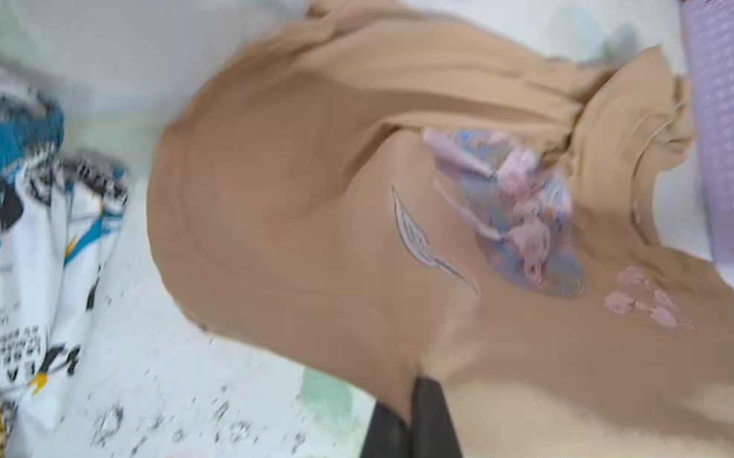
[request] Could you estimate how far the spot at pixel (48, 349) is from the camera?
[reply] The camera is 0.283 meters from the spot at pixel (48, 349).
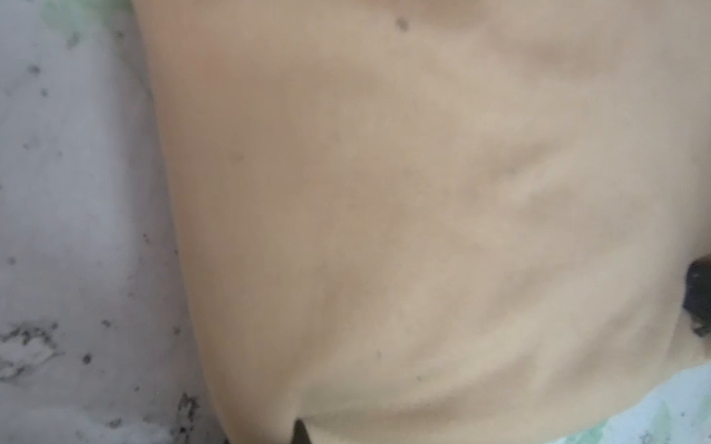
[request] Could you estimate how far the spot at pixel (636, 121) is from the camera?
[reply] The camera is 0.122 meters from the spot at pixel (636, 121).
